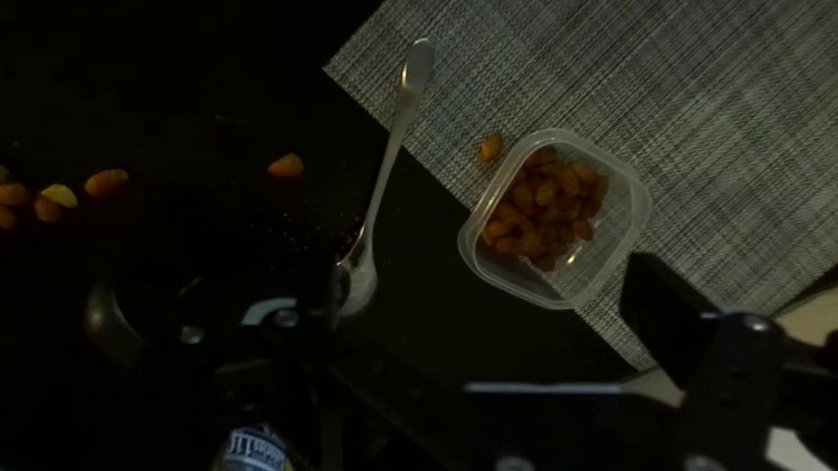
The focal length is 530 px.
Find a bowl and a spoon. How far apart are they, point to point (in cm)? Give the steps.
Bowl: at (559, 289), depth: about 30.8 cm
Spoon: at (357, 264), depth: about 30.6 cm
Offset in the image plane: about 11.8 cm
Depth offset = 30.8 - 30.6 = 0.2 cm
Straight-line distance = sqrt(offset in the image plane^2 + depth offset^2) = sqrt(11.8^2 + 0.2^2) = 11.8 cm
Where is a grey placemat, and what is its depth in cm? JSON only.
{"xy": [659, 50], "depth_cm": 28.7}
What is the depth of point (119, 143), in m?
0.269
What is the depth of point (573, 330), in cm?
34.8
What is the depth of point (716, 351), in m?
0.098
